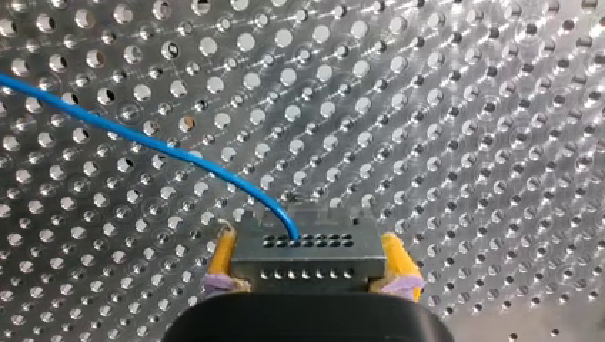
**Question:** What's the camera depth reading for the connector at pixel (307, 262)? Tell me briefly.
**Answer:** Seen from the camera, the connector at pixel (307, 262) lies at a depth of 4.7 inches.

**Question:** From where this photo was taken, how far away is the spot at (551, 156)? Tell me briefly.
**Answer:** The spot at (551, 156) lies at roughly 10.1 inches from the camera.

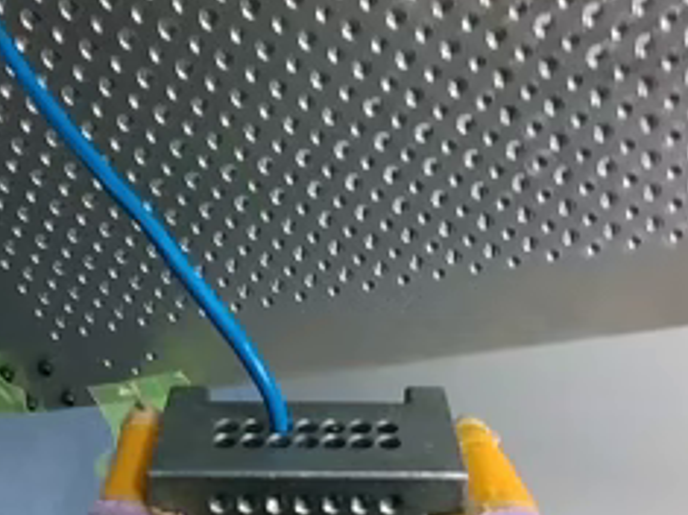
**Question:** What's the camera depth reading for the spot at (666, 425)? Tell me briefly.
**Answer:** Seen from the camera, the spot at (666, 425) lies at a depth of 22.6 inches.

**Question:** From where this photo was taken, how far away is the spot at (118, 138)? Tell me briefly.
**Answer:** The spot at (118, 138) lies at roughly 17.6 inches from the camera.

